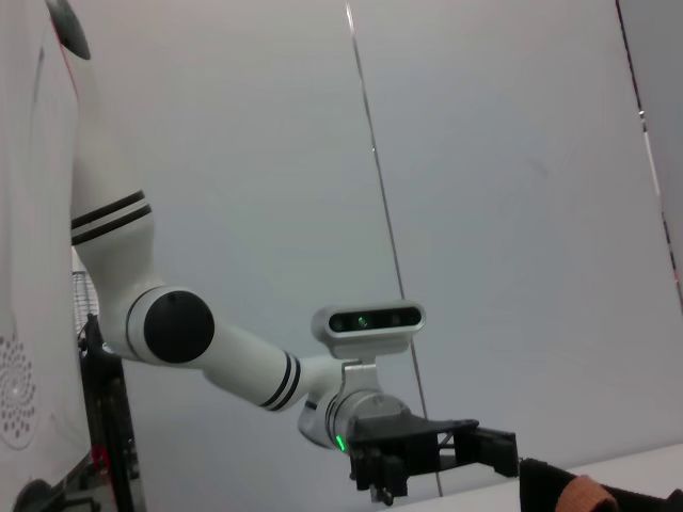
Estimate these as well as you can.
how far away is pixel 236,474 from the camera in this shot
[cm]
Roughly 91.3 cm

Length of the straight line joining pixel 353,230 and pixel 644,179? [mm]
Roughly 440 mm

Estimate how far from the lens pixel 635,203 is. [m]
Roughly 0.969 m

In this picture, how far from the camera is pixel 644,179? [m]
Roughly 0.971 m

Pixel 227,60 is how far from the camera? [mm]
Roughly 944 mm

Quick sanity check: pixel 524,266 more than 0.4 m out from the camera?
Yep

